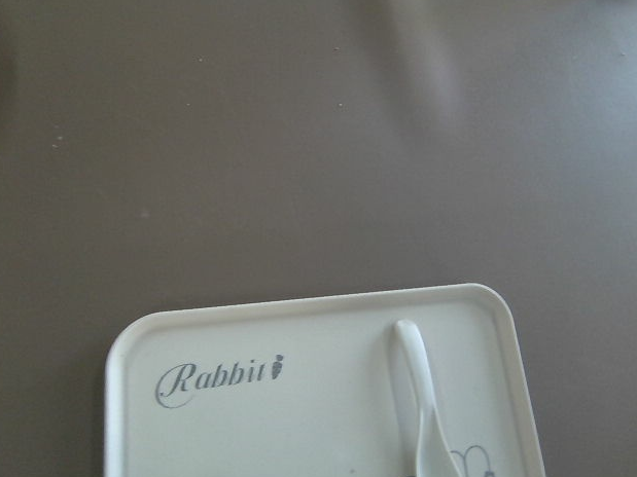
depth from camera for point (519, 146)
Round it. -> I'd say 18 inches.
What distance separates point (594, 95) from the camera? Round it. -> Depth: 20 inches.
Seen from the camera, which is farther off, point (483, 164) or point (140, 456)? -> Point (483, 164), by depth.
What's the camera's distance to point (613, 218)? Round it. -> The depth is 18 inches.
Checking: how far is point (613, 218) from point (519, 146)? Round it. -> About 5 inches apart.
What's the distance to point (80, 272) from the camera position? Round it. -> The depth is 13 inches.
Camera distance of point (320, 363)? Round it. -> Point (320, 363) sits about 14 inches away.
